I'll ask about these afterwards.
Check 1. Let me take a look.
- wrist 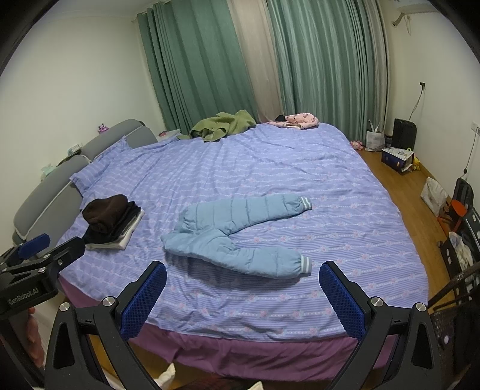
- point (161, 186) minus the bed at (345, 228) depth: 418 mm
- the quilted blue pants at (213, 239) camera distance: 554 mm
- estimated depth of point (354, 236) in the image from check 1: 550 mm
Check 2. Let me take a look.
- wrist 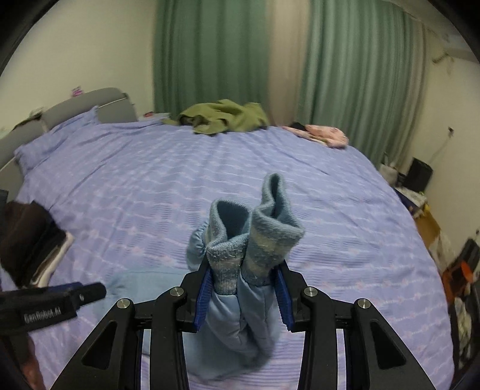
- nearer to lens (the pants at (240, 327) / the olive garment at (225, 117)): The pants
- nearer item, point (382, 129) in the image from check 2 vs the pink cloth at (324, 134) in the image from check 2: The pink cloth at (324, 134) in the image from check 2
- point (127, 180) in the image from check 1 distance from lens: 1100 mm
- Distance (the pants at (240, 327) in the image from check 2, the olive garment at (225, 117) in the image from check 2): 1121 mm
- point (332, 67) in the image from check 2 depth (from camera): 1354 mm
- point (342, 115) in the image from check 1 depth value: 1994 mm
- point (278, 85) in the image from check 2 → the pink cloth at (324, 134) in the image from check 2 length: 970 mm
